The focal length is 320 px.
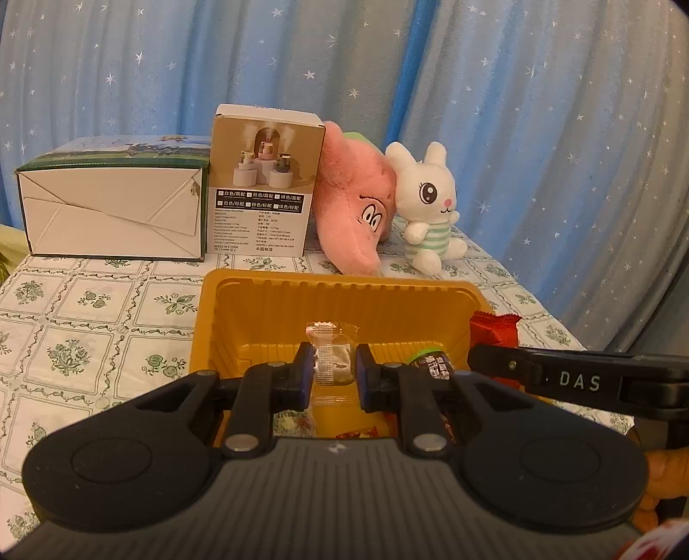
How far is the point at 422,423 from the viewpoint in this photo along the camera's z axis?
0.067 m

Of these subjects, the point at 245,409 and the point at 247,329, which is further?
the point at 247,329

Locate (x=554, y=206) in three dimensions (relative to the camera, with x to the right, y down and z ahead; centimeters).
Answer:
(58.0, -17.5, 69.9)

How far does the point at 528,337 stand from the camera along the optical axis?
0.388m

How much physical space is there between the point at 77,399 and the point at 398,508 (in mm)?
275

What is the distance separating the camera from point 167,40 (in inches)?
18.98

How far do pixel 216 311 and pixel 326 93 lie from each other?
0.516 metres

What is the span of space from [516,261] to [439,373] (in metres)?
0.682

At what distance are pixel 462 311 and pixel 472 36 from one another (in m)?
0.543

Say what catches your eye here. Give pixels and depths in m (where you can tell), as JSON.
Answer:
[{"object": "brown product box", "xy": [263, 181], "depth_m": 0.375}, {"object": "yellow plastic tray", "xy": [336, 289], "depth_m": 0.285}, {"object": "pink plush", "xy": [358, 211], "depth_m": 0.430}, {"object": "white bunny plush", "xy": [431, 207], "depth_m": 0.427}, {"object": "clear-wrapped candy", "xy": [330, 353]}, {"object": "red candy", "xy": [495, 330], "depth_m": 0.189}]

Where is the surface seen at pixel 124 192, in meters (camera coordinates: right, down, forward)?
(-0.248, -0.093, 0.310)

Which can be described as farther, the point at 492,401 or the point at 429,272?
the point at 429,272

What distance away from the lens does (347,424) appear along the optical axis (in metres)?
0.241

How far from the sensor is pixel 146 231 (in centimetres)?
34.3

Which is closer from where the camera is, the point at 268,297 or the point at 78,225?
the point at 268,297

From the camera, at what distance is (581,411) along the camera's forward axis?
28.4cm

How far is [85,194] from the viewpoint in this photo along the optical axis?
293mm

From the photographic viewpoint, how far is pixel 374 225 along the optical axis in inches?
17.69
